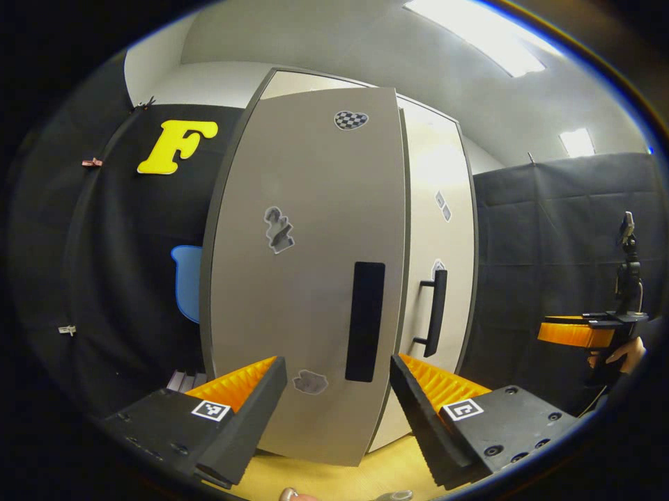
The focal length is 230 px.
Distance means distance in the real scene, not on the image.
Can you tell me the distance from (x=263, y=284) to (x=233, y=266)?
5.7cm

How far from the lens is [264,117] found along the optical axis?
312 millimetres

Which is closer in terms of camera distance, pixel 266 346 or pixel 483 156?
pixel 266 346

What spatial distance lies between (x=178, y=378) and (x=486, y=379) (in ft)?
4.190

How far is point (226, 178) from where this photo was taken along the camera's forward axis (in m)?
0.310

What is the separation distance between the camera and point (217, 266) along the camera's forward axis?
291 mm

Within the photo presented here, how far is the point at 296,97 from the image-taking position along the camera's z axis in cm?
29.8

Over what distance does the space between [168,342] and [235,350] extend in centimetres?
59.9

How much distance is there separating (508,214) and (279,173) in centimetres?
113.0

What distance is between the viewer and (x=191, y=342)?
0.625 metres

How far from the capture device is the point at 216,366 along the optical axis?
0.900ft

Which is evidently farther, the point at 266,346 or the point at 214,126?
the point at 214,126

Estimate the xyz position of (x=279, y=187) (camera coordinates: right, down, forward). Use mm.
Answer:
(-73, -95, 278)

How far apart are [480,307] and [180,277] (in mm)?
1342

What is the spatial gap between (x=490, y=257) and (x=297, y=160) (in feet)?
3.636

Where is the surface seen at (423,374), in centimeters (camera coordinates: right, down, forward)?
(5.2, 8.3, 10.5)

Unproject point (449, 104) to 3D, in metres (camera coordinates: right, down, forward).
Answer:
(1.060, -1.556, 1.442)

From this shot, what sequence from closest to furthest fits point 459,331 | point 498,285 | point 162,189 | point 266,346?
1. point 266,346
2. point 459,331
3. point 162,189
4. point 498,285

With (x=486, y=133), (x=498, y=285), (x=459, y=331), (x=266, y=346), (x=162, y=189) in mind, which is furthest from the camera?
(x=486, y=133)

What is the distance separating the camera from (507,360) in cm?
68.9

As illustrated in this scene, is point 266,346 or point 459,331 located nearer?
point 266,346

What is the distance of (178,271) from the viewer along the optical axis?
0.632m

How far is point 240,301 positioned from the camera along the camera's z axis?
27.4cm
